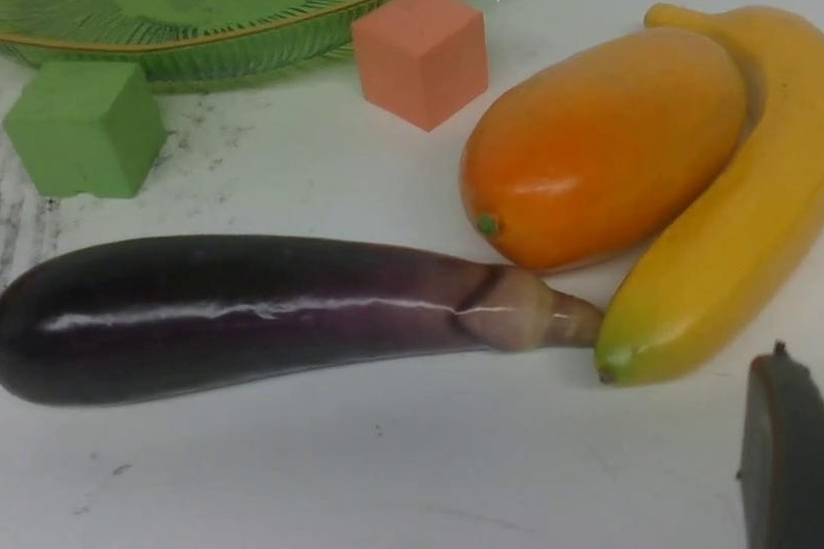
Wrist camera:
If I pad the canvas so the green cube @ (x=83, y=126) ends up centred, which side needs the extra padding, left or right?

Left.

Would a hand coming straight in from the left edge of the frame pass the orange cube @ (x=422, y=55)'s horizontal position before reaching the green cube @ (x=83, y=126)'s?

No.

